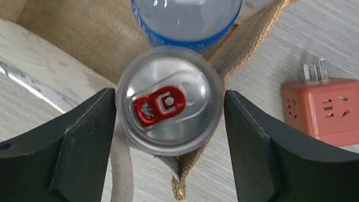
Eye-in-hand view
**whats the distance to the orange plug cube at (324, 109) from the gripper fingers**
roughly 17.4 cm

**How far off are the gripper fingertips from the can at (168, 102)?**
Approximately 1.2 cm.

